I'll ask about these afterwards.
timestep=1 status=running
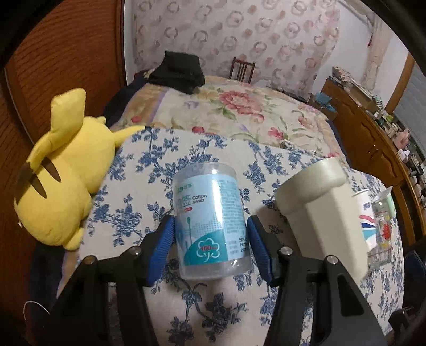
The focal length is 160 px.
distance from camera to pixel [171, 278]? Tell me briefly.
The depth at pixel [171, 278] is 5.0 inches.
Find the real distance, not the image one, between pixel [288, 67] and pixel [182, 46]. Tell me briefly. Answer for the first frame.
distance from pixel [288, 67] to pixel [182, 46] is roughly 46.7 inches
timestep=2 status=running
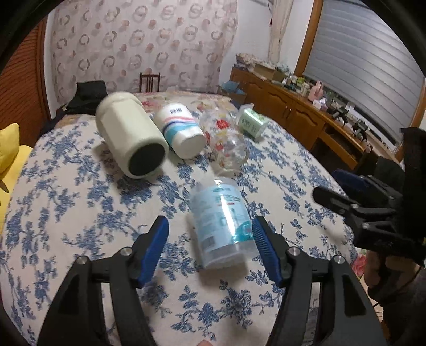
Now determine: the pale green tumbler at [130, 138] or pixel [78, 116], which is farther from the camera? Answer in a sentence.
For the pale green tumbler at [130, 138] versus pixel [78, 116], the deeper object is pixel [78, 116].
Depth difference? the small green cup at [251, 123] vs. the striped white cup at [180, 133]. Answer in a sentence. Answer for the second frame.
The depth of the small green cup at [251, 123] exceeds that of the striped white cup at [180, 133] by 4.3 inches.
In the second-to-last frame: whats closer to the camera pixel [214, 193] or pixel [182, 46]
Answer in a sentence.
Of pixel [214, 193] and pixel [182, 46], nearest the camera position is pixel [214, 193].
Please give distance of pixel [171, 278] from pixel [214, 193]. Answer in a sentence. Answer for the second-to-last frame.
In the real scene, pixel [171, 278] and pixel [214, 193] are separated by 3.8 inches, point to point.
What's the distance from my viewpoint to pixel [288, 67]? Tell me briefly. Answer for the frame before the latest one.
Pixel [288, 67] has a depth from the camera of 54.2 inches.
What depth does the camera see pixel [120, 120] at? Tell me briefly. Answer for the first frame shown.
The picture puts pixel [120, 120] at a depth of 22.1 inches.
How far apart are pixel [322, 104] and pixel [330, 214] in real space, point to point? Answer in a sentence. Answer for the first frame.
The vector from pixel [322, 104] to pixel [330, 214] has a length of 71.4 inches.
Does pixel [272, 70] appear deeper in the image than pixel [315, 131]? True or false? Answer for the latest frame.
True.
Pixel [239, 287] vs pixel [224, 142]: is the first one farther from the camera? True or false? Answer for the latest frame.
False.
